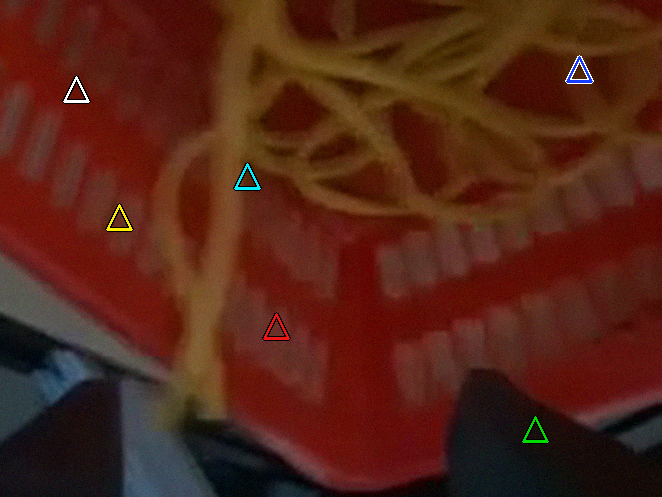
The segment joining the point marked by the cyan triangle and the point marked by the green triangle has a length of 12.2 cm.
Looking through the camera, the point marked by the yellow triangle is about 17.1 cm away.
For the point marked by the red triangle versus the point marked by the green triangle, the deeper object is the point marked by the red triangle.
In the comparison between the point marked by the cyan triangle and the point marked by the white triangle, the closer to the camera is the point marked by the white triangle.
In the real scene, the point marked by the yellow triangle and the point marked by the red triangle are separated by 4.5 cm, point to point.
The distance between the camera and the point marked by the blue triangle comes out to 19.0 cm.
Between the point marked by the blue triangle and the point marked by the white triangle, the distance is 9.0 cm.
